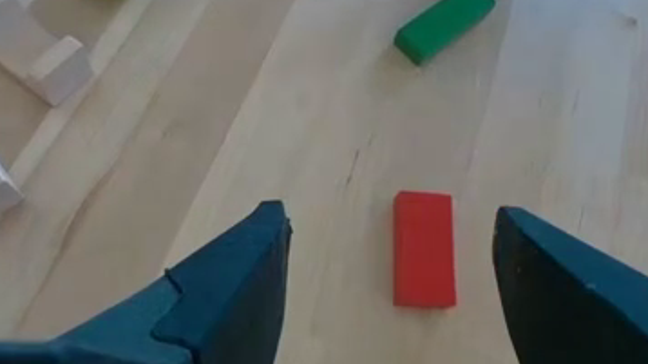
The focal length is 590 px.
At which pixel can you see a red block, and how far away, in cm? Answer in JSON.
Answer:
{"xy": [422, 249], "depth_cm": 32.3}

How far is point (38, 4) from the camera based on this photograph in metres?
0.351

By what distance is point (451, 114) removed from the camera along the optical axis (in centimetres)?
36.9

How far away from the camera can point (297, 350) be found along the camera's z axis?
0.993 feet

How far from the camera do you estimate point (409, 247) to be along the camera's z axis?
0.322 meters

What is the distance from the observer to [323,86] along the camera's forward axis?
362mm

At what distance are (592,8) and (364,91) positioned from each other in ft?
0.659

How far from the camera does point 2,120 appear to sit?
32.2cm

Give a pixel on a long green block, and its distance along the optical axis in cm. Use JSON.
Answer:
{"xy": [442, 19], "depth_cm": 38.2}

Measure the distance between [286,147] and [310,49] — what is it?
0.233 feet

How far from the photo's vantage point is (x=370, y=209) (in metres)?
0.337

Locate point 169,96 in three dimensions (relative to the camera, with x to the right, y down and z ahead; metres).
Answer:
(-0.090, -0.050, 0.342)

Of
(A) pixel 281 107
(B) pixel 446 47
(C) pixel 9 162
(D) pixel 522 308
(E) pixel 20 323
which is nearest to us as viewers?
(D) pixel 522 308

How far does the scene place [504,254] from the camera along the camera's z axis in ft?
0.329

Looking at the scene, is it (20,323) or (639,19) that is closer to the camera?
(20,323)

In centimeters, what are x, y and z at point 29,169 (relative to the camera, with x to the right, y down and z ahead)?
(-15.6, -0.7, 31.4)

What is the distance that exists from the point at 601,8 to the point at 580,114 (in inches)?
4.04

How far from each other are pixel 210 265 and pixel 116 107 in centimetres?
28.0

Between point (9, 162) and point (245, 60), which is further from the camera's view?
point (245, 60)
